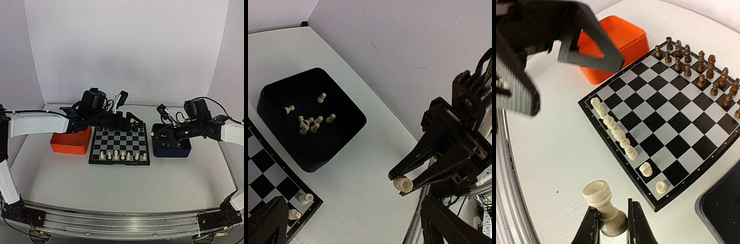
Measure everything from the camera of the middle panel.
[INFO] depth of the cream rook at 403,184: 155 mm
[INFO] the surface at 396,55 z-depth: 551 mm
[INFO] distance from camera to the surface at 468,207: 626 mm
